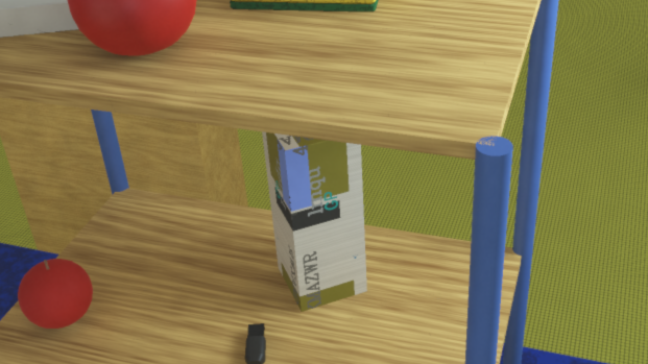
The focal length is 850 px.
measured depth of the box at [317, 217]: 74.5 centimeters.
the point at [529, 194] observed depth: 80.0 centimeters.
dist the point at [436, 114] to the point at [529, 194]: 33.7 centimeters.
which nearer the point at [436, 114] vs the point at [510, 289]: The point at [436, 114].
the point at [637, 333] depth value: 197.6 centimeters.
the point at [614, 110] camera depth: 279.9 centimeters.
